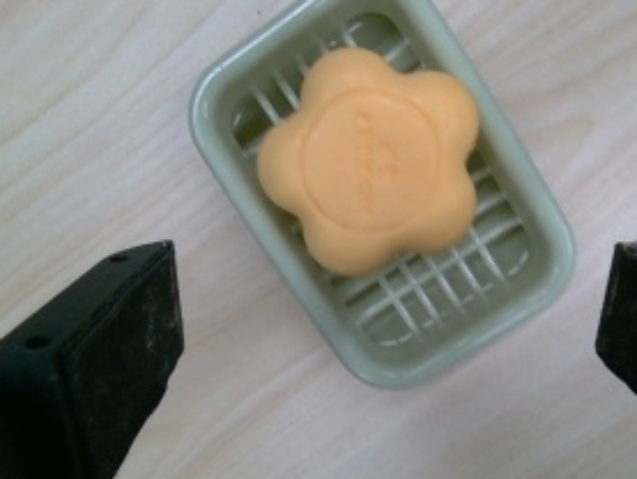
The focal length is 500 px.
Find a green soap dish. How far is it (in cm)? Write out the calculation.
Location: (541, 217)
Endpoints: (269, 256), (497, 104)
Span in pixels = √((497 - 269)² + (256 - 104)²) = 274 px
Real span ≈ 8.5 cm
Distance = focal length × real span / span in pixels = 500 × 8.5 / 274 = 15.5 cm
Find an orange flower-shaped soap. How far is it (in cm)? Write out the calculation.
Location: (366, 160)
Endpoints: (360, 274), (373, 53)
Span in pixels = √((373 - 360)² + (274 - 53)²) = 221 px
Real span ≈ 6.2 cm
Distance = focal length × real span / span in pixels = 500 × 6.2 / 221 = 14.0 cm
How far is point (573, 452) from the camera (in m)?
0.199
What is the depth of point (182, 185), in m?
0.193
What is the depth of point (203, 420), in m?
0.206
